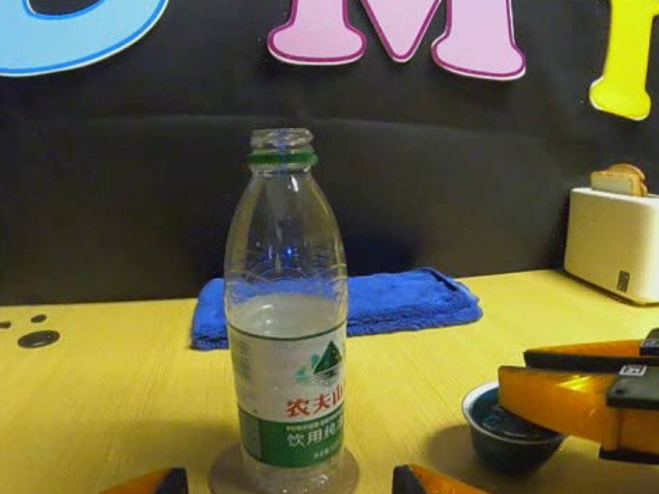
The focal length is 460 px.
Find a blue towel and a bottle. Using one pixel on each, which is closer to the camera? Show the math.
Blue towel: pixel (407, 300), depth ≈ 52.2 cm
Bottle: pixel (282, 258), depth ≈ 19.8 cm
Compare the depths: 19.8 < 52.2
Answer: bottle
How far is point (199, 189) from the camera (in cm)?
53.0
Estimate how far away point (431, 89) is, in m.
0.514
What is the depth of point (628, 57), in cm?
51.1
